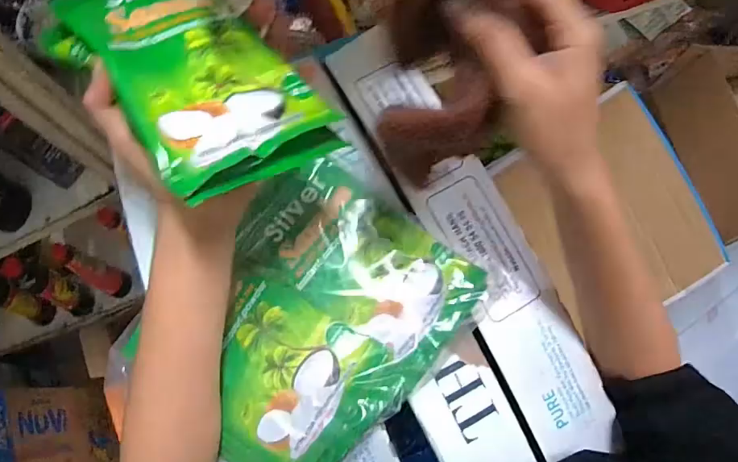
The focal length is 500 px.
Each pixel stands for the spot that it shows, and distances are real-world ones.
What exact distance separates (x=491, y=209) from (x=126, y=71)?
267 mm

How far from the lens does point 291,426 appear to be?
288mm

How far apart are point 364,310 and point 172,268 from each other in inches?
5.06

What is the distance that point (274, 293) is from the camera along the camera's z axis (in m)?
0.323

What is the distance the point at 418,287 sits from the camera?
1.099 ft

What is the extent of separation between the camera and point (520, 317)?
13.63 inches

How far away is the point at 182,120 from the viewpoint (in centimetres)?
21.3

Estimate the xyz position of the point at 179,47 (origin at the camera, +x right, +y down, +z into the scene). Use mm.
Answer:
(-96, -94, 230)

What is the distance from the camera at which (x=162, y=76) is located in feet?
0.712

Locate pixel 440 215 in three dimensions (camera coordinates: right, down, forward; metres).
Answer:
(0.053, -0.011, 0.365)

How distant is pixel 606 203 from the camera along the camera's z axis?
0.253m

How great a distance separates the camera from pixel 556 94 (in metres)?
0.217

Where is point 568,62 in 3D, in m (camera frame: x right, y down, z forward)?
(0.096, -0.077, 0.213)

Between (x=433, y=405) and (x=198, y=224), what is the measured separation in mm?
198

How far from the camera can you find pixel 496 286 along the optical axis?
0.351m
